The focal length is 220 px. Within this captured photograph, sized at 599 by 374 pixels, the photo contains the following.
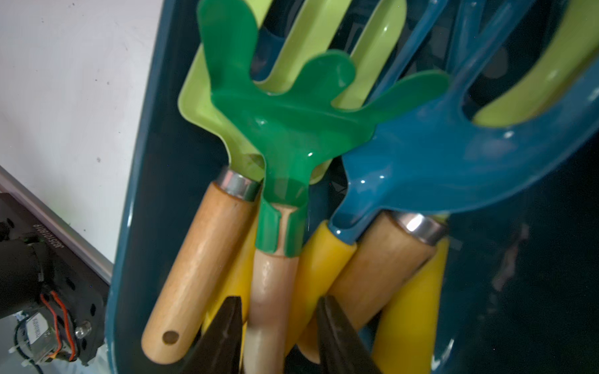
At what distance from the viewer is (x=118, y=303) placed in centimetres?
9.4

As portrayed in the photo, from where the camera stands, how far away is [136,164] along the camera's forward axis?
3.57 inches

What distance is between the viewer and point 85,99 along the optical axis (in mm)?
184

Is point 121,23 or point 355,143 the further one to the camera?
point 121,23

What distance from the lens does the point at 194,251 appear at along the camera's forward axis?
9.5 centimetres

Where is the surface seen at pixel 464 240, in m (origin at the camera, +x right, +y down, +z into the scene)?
(0.077, 0.023, 0.111)

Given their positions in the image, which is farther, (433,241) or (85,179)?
(85,179)

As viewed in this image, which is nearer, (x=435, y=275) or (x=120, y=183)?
(x=435, y=275)

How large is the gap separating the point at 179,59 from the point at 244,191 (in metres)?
0.06

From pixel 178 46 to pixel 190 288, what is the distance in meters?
0.09

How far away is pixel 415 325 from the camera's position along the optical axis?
9.3 cm

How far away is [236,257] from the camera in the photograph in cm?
9.7

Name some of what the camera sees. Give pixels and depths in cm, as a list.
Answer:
- hand rake (286,122): 8.5 cm
- pale wooden handle (269,294): 7.9 cm

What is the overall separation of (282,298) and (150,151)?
0.08 meters

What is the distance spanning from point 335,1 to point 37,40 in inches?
11.76

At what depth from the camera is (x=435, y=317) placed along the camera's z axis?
97mm

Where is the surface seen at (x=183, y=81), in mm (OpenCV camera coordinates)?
(-49, -42, 91)

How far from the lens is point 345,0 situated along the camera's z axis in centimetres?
8.8
